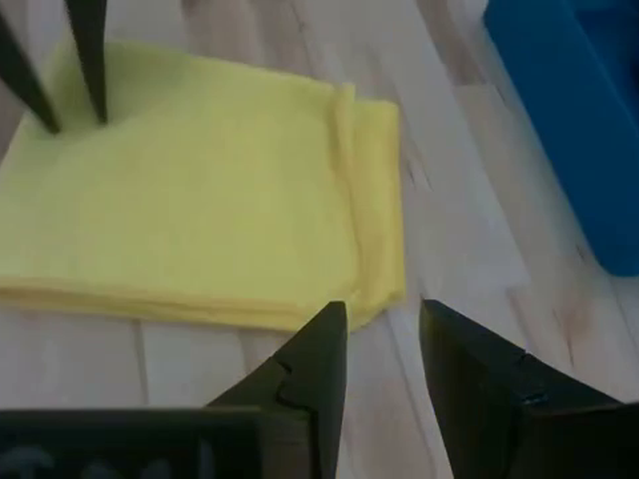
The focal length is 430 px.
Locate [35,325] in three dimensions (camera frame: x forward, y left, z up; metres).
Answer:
(0.197, 0.127, -0.038)

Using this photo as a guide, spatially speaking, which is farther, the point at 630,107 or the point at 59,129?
the point at 630,107

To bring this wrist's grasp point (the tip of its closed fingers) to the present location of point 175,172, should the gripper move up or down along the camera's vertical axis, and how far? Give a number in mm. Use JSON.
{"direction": "up", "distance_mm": 53}

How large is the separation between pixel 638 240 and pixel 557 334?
72 mm

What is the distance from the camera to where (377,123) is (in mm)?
264

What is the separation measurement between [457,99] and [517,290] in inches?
5.52

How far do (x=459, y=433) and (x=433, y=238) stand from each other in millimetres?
183

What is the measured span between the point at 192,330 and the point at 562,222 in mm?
236

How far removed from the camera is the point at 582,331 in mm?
246

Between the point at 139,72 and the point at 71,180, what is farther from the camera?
the point at 139,72

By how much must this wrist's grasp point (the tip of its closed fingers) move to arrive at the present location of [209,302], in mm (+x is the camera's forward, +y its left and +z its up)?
(92, 66, -10)

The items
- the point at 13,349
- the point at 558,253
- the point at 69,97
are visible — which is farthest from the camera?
the point at 558,253

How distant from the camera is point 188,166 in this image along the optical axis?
0.740ft

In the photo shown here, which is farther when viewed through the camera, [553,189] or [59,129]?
[553,189]

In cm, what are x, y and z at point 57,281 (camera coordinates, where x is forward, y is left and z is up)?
(18.9, 11.2, -1.8)

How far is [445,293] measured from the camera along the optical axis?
0.788 feet

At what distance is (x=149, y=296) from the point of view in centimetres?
19.6

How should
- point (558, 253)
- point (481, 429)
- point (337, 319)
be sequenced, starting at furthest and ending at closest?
point (558, 253) → point (337, 319) → point (481, 429)

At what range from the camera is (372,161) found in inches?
9.92

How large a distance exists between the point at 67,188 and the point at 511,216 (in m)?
0.249

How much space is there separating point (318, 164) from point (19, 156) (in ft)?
0.481

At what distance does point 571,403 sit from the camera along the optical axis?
0.184 feet

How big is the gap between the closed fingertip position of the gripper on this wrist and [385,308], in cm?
12.4

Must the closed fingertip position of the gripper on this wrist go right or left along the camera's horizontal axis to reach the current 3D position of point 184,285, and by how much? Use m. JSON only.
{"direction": "left", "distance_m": 0.077}

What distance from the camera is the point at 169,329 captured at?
0.207 metres

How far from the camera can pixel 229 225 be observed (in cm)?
21.8

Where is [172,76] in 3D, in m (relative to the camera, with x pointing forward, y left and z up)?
(0.244, 0.082, 0.091)
